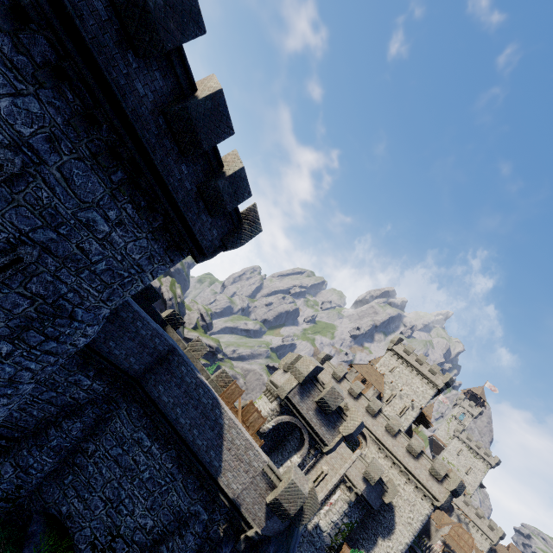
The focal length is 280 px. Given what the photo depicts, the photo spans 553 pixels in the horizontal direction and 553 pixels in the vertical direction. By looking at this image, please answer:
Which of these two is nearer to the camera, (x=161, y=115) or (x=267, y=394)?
(x=161, y=115)

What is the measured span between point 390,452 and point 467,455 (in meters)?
68.5

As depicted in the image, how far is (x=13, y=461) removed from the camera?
12680 millimetres

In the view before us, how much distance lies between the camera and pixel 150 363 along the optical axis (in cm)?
1530

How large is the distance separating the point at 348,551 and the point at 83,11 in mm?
39439

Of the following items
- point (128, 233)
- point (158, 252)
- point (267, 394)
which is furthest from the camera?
point (267, 394)

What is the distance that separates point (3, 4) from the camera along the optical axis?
5.33m

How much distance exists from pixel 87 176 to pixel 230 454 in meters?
15.0

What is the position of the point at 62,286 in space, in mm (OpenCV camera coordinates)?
(-7033, 327, 9094)

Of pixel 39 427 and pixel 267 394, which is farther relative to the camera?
pixel 267 394

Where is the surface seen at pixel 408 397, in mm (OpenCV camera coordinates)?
(22815, 21020, 47875)

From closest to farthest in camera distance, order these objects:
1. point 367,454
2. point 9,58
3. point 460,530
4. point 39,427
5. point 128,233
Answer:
point 9,58 → point 128,233 → point 39,427 → point 367,454 → point 460,530

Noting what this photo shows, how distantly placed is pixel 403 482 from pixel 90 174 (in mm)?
41473

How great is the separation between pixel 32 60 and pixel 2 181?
110 inches

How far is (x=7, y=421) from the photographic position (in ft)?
41.4

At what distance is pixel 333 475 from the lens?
30344 mm

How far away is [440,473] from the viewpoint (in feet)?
103

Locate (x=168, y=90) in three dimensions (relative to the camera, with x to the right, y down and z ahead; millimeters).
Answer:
(-2926, -5064, 7520)

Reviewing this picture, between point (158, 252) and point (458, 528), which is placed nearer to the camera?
point (158, 252)

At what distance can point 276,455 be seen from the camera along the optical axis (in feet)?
74.1

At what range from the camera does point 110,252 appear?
9.51 m

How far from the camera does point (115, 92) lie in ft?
22.1

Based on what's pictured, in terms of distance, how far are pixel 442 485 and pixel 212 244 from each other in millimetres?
38335
